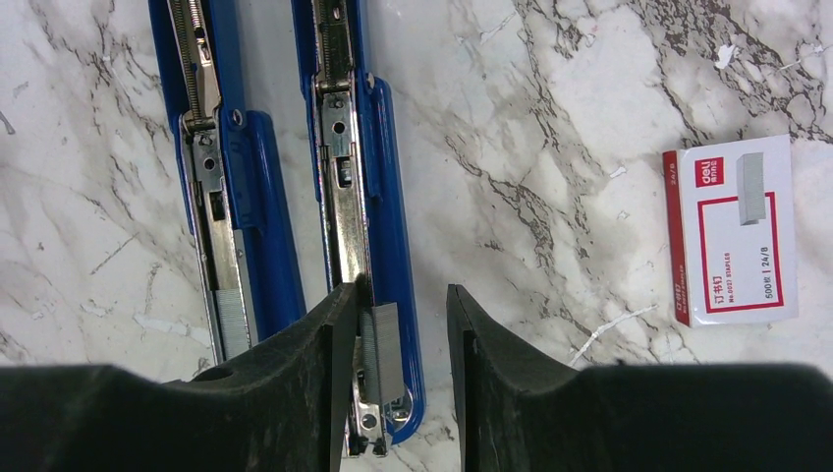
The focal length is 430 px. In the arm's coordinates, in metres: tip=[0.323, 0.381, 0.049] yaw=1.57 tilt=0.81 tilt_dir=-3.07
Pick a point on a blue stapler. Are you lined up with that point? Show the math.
Blue stapler: at (224, 135)
Spot straight below the gripper: (410, 281)
Offset right in the picture ≈ -0.064 m
Offset up in the picture ≈ 0.056 m
Picture right, in the arm's axes = (cos(yaw), sin(yaw)) = (cos(1.57), sin(1.57)) = (0.001, 1.000)
Picture up, in the arm's axes = (-sin(yaw), cos(yaw)) = (-1.000, 0.001)
Move = offset right · picture right + offset up · picture up = -0.064 · (0.001, 1.000) + 0.056 · (-1.000, 0.001) = (-0.056, -0.064) m
Target = tip + move = (0.323, 0.381) + (-0.056, -0.064) = (0.267, 0.317) m
Distance to move = √((-0.056)² + (-0.064)²) = 0.085 m
Lined up (within 0.02 m)? 0.085 ≥ 0.02, so no
